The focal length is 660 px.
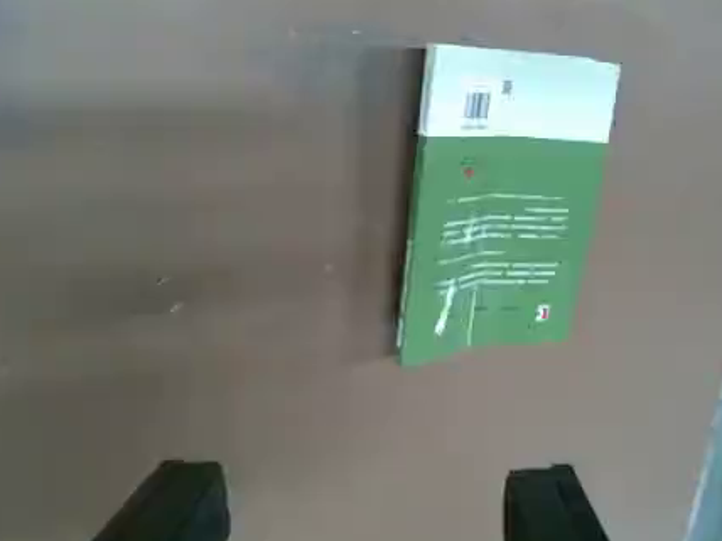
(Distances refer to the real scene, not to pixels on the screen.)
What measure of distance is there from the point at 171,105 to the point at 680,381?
59.6 cm

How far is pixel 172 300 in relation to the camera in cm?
44.9

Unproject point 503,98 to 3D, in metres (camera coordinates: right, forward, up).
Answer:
(0.104, 0.470, 0.126)

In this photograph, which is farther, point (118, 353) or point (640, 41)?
point (640, 41)

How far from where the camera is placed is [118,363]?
0.448 meters

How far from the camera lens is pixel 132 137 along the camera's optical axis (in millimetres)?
408

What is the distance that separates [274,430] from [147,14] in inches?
12.02

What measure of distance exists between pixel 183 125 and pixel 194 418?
20.9cm

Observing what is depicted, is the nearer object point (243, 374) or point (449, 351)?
point (243, 374)

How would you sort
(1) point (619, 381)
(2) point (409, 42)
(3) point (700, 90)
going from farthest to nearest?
(1) point (619, 381), (3) point (700, 90), (2) point (409, 42)

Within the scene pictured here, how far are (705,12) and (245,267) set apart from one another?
45.5 cm

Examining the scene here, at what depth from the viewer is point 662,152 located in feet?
1.909

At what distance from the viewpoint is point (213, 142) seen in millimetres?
427

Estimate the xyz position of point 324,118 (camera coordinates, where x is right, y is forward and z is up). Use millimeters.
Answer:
(-24, 450, 104)

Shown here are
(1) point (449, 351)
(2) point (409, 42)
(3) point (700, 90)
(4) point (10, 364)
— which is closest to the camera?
(4) point (10, 364)

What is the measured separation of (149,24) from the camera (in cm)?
39.2

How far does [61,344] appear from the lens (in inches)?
16.95

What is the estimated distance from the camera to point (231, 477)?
0.508 m

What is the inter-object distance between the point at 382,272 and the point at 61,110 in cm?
24.1

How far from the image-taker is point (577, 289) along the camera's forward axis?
0.555 meters

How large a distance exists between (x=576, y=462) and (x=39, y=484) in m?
0.492

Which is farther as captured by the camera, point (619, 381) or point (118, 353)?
point (619, 381)

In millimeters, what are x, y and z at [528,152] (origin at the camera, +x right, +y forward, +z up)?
(129, 494, 91)
